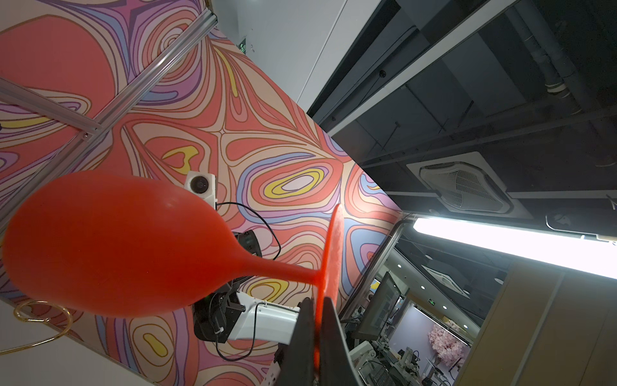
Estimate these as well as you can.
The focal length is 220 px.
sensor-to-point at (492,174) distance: 76.6 inches.
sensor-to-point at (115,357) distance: 25.9 inches.
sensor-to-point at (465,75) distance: 69.1 inches.
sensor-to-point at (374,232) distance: 35.3 inches.
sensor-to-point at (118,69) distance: 23.9 inches.
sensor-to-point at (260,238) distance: 30.4 inches.
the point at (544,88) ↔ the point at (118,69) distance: 92.3 inches.
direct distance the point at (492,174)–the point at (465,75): 33.8 inches.
